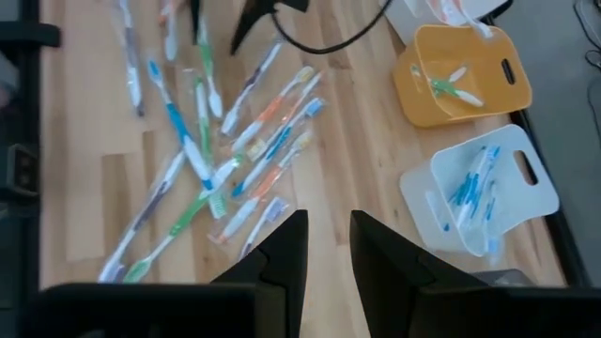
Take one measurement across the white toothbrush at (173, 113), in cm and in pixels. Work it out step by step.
Real size ≈ 17.7 cm
Edges: (147, 62), (212, 189)
Apparent size = √((212 − 147)² + (189 − 62)²) = 143 px
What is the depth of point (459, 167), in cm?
48.8
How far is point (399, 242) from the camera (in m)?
0.08
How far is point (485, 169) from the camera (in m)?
0.46
